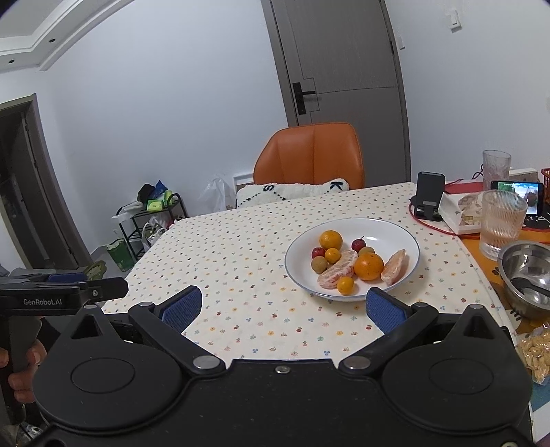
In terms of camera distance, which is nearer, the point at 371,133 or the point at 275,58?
the point at 275,58

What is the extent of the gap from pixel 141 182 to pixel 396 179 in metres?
2.149

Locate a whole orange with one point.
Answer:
(369, 266)

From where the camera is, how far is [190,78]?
5.259 ft

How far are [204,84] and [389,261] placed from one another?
6.057 ft

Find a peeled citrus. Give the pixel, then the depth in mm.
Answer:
(339, 268), 366 mm

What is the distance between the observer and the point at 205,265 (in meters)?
0.498

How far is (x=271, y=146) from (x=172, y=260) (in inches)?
26.47

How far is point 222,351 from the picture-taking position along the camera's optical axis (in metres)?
0.298

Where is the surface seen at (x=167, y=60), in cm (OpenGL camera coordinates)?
(-88.9, 128.7, -152.8)

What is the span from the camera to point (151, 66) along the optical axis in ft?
5.062

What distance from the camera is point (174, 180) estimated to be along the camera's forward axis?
1992mm

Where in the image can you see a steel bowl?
[526,275]

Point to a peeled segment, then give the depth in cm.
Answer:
[394, 267], 31.4 cm

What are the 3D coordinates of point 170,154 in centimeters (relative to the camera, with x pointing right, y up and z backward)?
(-91.7, 59.0, -189.0)

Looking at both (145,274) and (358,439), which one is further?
(145,274)

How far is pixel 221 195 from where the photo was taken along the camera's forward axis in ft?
5.839

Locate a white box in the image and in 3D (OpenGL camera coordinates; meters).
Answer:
(459, 211), at (0.309, 0.027, -0.374)

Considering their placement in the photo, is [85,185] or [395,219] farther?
[85,185]

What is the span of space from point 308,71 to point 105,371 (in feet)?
6.158

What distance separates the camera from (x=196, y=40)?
1.457 metres

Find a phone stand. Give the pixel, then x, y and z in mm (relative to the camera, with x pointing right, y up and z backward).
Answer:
[428,199], at (308, 59, -481)

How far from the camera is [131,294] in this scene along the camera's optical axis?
44.7 cm
